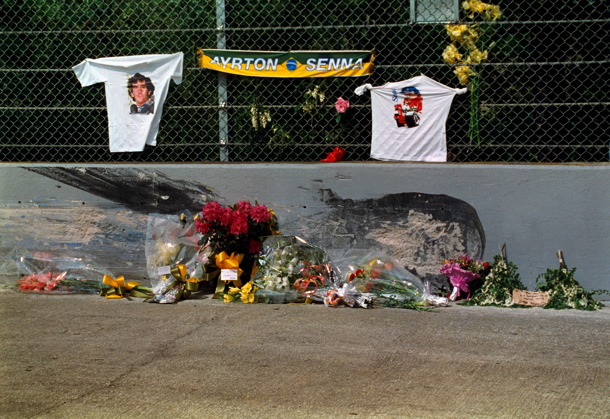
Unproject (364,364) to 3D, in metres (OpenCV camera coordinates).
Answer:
(0.38, 0.99, 6.94)

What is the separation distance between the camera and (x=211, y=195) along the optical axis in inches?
425

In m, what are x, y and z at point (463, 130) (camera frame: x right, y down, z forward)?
(1.54, -0.76, 10.55)

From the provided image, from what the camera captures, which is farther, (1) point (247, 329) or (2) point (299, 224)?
(2) point (299, 224)

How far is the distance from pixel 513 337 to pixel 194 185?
4.10 meters

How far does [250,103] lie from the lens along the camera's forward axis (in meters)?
11.0

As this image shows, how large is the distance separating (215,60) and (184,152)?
1.07m

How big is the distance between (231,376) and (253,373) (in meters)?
0.16

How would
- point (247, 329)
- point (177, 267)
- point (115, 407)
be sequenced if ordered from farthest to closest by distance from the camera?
point (177, 267) → point (247, 329) → point (115, 407)

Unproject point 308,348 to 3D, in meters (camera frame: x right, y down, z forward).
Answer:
(0.03, 0.96, 7.55)

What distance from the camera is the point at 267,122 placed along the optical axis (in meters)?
11.0

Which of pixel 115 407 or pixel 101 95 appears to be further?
pixel 101 95

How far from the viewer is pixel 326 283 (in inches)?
390

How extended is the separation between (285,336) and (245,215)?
2207 millimetres

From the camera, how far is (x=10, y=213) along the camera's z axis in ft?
37.0

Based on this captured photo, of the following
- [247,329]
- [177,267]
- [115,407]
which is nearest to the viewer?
[115,407]

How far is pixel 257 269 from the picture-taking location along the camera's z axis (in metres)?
10.1

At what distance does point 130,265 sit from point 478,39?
4116mm

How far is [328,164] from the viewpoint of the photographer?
34.3ft

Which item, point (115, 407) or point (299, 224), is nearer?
point (115, 407)

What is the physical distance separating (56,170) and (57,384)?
4990mm

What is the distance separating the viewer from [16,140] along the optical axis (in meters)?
11.9

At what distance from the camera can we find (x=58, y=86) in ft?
38.4
